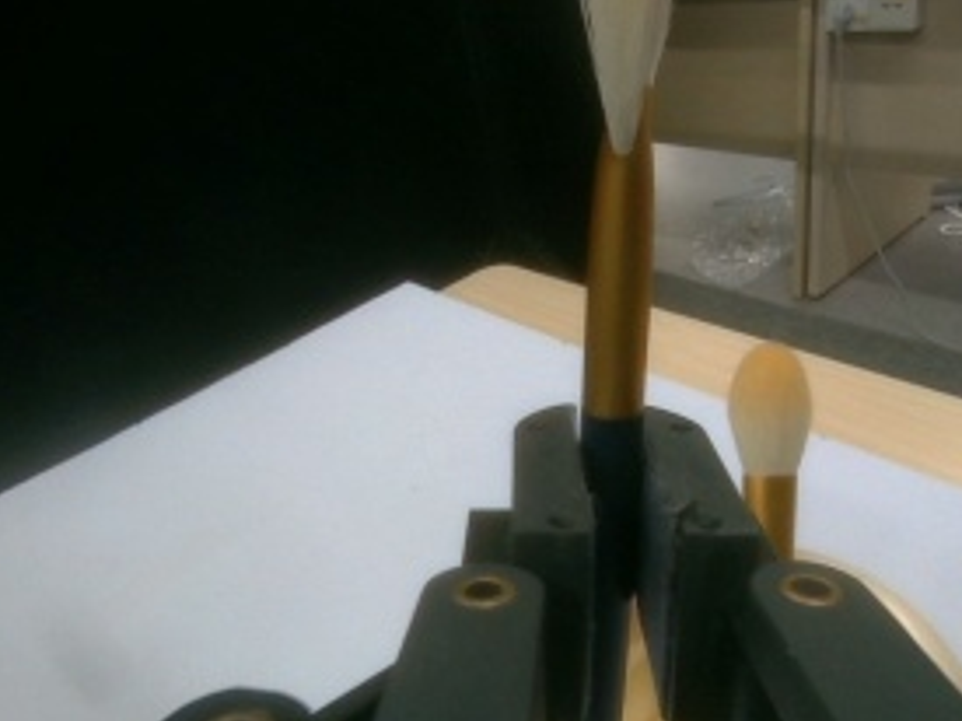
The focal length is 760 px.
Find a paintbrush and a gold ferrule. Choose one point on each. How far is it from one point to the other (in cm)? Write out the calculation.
Paintbrush: at (606, 442), depth ~ 9.4 cm
Gold ferrule: at (620, 222), depth ~ 8.5 cm
Gap across the image ~ 2.5 cm
Depth gap = 9.4 - 8.5 = 0.9 cm
Straight-line distance = sqrt(gap across the image**2 + depth gap**2) = sqrt(2.5**2 + 0.9**2) = 2.7 cm
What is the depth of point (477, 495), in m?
0.42
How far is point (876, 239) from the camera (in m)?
1.85
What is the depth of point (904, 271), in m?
1.85
